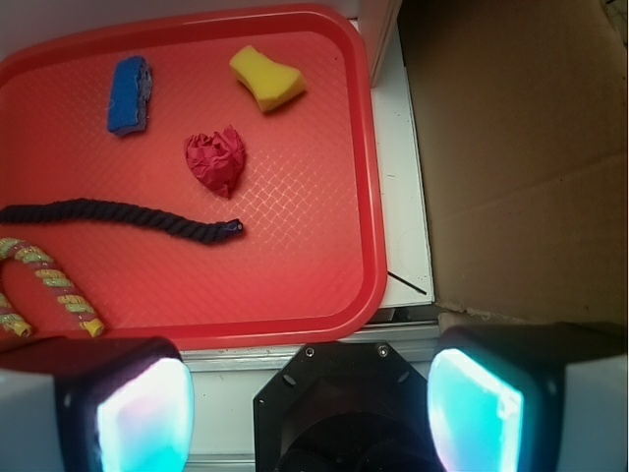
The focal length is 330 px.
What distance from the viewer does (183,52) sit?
0.310 m

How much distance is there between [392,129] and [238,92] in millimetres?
148

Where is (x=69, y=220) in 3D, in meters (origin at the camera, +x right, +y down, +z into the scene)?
(-0.215, -0.019, 0.292)

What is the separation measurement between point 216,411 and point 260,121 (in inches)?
10.31

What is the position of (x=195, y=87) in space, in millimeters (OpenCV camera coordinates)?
(-99, -147, 304)

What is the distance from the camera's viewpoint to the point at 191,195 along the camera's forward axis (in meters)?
0.292

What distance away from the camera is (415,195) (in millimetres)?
289

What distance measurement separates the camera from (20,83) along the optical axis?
31.3 cm

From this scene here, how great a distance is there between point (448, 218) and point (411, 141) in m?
0.091

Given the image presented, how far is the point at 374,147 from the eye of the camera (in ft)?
0.911

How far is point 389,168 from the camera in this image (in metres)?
0.292

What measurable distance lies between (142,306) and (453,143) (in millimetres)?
284

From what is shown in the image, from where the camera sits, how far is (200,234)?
0.920 ft

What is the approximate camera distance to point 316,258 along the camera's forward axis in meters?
0.283

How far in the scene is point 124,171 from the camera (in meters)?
0.297

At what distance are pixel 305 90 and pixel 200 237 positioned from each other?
0.541ft

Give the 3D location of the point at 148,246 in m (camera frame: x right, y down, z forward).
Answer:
(-0.134, 0.005, 0.287)

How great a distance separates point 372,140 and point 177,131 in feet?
0.589
